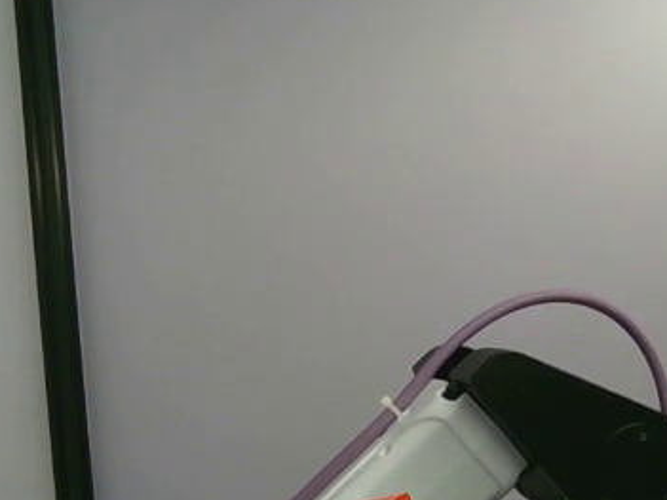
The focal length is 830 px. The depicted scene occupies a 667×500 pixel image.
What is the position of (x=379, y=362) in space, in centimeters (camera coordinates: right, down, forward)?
(5.0, 11.7, 86.5)

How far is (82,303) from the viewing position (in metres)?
1.033

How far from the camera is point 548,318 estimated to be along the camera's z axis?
0.789 m

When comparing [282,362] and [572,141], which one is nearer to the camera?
[572,141]

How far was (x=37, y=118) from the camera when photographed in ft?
3.384

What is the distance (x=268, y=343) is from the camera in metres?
0.922

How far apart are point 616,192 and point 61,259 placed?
63.3cm

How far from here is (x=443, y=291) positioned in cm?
83.8

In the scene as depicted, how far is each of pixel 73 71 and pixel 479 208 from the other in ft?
1.713

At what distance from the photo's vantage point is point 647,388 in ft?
2.434

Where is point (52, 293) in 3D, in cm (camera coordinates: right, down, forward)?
(-31.0, 5.2, 101.4)

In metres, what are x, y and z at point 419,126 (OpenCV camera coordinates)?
(0.090, -0.126, 0.857)

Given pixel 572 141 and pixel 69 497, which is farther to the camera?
pixel 69 497

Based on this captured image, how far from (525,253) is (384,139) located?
191 mm

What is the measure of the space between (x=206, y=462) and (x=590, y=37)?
24.04 inches

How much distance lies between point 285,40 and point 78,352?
43.2 cm

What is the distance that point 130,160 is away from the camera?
1011 millimetres

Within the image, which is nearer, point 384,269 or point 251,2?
point 384,269

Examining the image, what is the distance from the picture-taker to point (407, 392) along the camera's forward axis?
0.400 metres

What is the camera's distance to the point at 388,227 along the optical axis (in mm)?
867

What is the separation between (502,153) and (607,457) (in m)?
0.506

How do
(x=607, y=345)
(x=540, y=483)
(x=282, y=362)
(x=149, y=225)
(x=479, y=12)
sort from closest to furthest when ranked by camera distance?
1. (x=540, y=483)
2. (x=607, y=345)
3. (x=479, y=12)
4. (x=282, y=362)
5. (x=149, y=225)

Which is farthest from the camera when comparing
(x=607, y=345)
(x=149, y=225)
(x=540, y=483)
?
(x=149, y=225)
